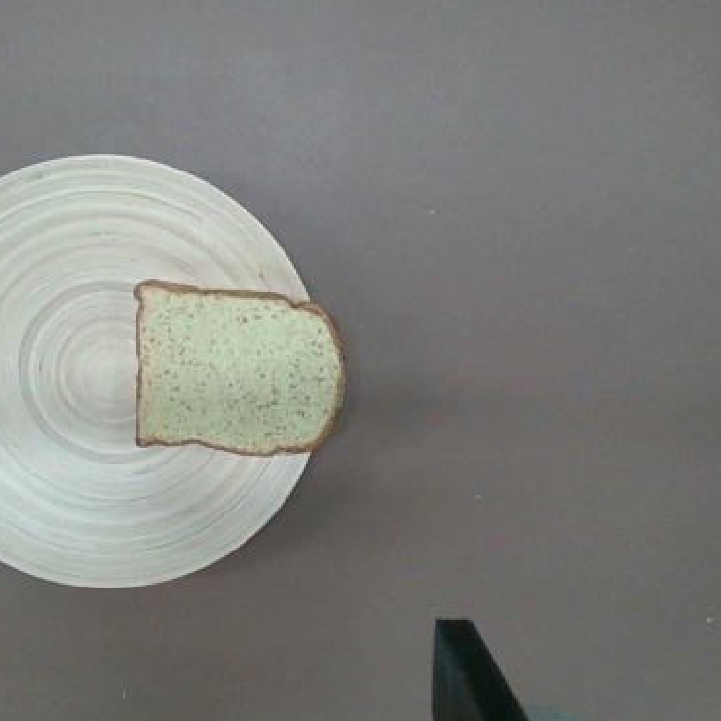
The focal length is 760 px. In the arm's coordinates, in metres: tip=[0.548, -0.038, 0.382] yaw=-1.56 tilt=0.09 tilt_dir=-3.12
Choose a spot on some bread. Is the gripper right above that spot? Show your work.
Bread: pixel (240, 367)
Going straight down, the gripper lands at: (245, 350)
Gap right in the picture ≈ -0.003 m
Gap up in the picture ≈ -0.012 m
Picture right, in the arm's axes = (cos(yaw), sin(yaw)) = (cos(-1.56), sin(-1.56)) = (0.011, -1.000)
Picture up, in the arm's axes = (-sin(yaw), cos(yaw)) = (1.000, 0.011)
Move = gap right * picture right + gap up * picture up = -0.003 * (0.011, -1.000) + (-0.012) * (1.000, 0.011) = (-0.012, 0.003) m
Goal = tip + move = (0.548, -0.038) + (-0.012, 0.003) = (0.536, -0.035) m
Length of the move = sqrt((-0.012)^2 + 0.003^2) = 0.012 m
Lined up (within 0.02 m)? 0.012 < 0.02, so yes
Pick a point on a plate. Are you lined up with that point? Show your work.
Plate: pixel (6, 353)
Going straight down, the gripper lands at: (245, 350)
Gap right in the picture ≈ -0.170 m
Gap up in the picture ≈ -0.004 m
Picture right, in the arm's axes = (cos(yaw), sin(yaw)) = (cos(-1.56), sin(-1.56)) = (0.011, -1.000)
Picture up, in the arm's axes = (-sin(yaw), cos(yaw)) = (1.000, 0.011)
Move = gap right * picture right + gap up * picture up = -0.170 * (0.011, -1.000) + (-0.004) * (1.000, 0.011) = (-0.006, 0.170) m
Goal = tip + move = (0.548, -0.038) + (-0.006, 0.170) = (0.542, 0.132) m
Length of the move = sqrt((-0.006)^2 + 0.170^2) = 0.170 m
Lined up (within 0.02 m)? 0.170 >= 0.02, so no
